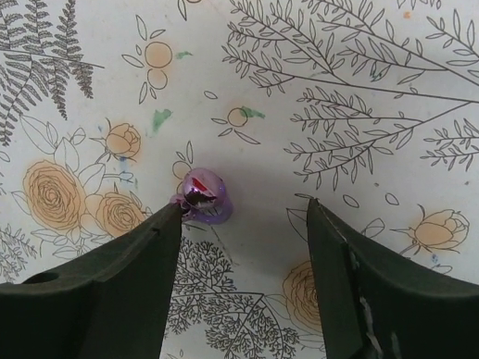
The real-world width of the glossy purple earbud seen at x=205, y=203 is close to 2.5 cm.
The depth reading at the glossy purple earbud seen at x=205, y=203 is 15.8 cm.
